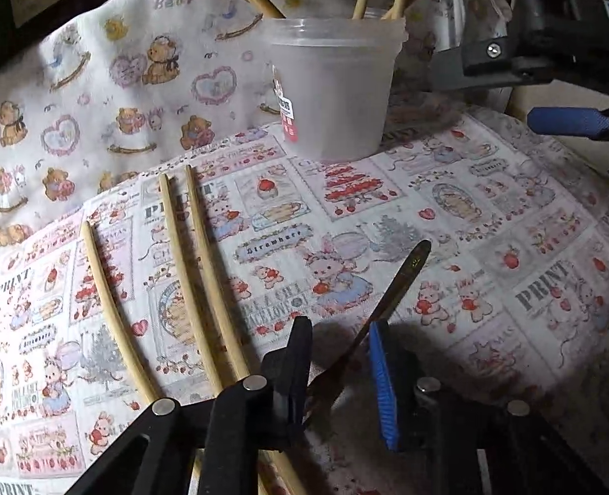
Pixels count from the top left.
real distance the surface at [177, 16] to the surface at [299, 449] = 10.1in
closer one (the surface at [487, 70], the surface at [333, 331]) = The surface at [487, 70]
straight-line distance the surface at [487, 70] to the surface at [333, 331] = 4.8in
Euclidean distance the surface at [249, 385] to the surface at [443, 378] = 3.3in
distance from camera to the surface at [188, 433] = 2.6in
the surface at [299, 449] depth estimate = 3.9in
